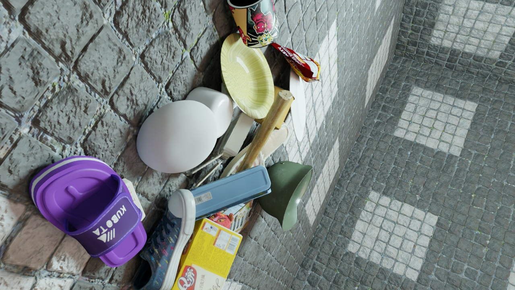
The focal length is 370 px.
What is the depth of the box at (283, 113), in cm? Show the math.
Edge pixels: (278, 87), (260, 124)
True size: about 12.1 cm
Apparent size = sqrt((278 - 260)^2 + (124 - 87)^2) = 41 px
Distance from the camera = focal length * true size / apparent size = 370 * 12.1 / 41 = 109.2 cm
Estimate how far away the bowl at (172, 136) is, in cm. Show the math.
Edge pixels: (136, 137), (217, 136)
True size: about 14.1 cm
Apparent size = sqrt((217 - 136)^2 + (137 - 136)^2) = 81 px
Distance from the camera = focal length * true size / apparent size = 370 * 14.1 / 81 = 64.4 cm
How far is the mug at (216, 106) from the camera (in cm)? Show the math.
Edge pixels: (192, 90), (226, 131)
True size: about 10.5 cm
Apparent size = sqrt((226 - 192)^2 + (131 - 90)^2) = 53 px
Distance from the camera = focal length * true size / apparent size = 370 * 10.5 / 53 = 73.3 cm
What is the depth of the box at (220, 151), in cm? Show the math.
Edge pixels: (252, 118), (188, 187)
True size: about 20.5 cm
Apparent size = sqrt((252 - 188)^2 + (187 - 118)^2) = 94 px
Distance from the camera = focal length * true size / apparent size = 370 * 20.5 / 94 = 80.7 cm
